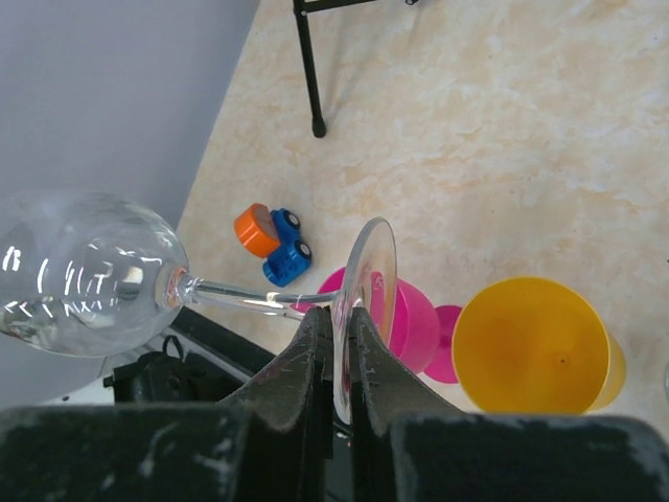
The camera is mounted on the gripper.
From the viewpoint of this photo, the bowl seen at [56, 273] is 16.5 centimeters away.
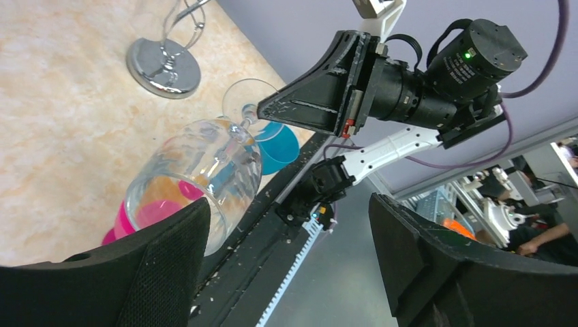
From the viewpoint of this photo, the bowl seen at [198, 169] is 15.7 centimeters away.
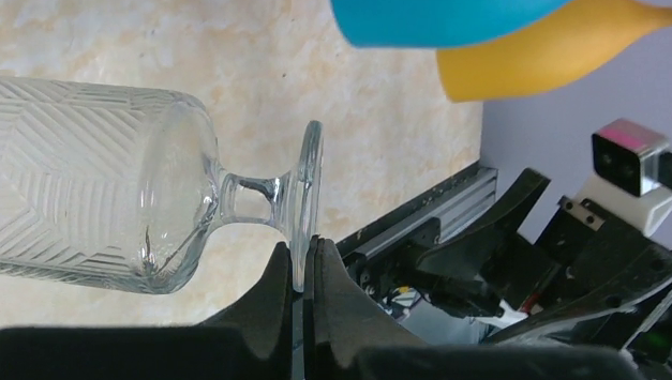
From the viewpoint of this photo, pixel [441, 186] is 75.2 centimeters away.
